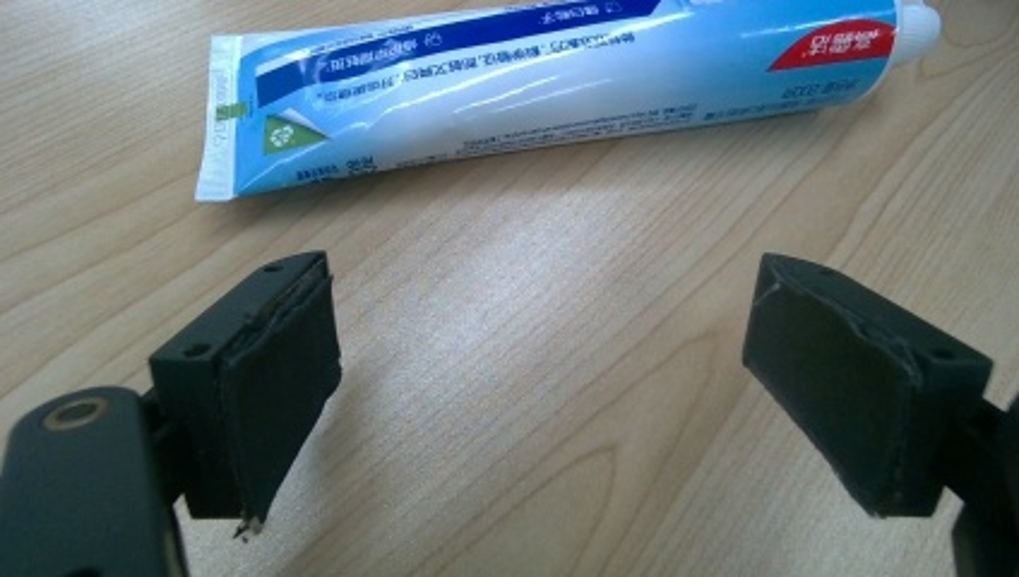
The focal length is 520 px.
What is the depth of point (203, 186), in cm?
12.4
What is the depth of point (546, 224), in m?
0.141
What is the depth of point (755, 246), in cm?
14.5
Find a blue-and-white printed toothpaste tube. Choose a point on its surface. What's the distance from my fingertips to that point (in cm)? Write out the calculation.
Where the fingertips would meet: pixel (556, 298), depth ≈ 11.2 cm
Blue-and-white printed toothpaste tube: pixel (349, 102), depth ≈ 12.8 cm
Forward = object depth - fingertip depth = 12.8 - 11.2 = 1.6 cm
Right of the fingertips ≈ -4.9 cm
Down from the fingertips ≈ -4.8 cm
Total distance = sqrt(forward^2 + right^2 + down^2) = sqrt(1.6^2 + (-4.9)^2 + (-4.8)^2) = 7.0 cm
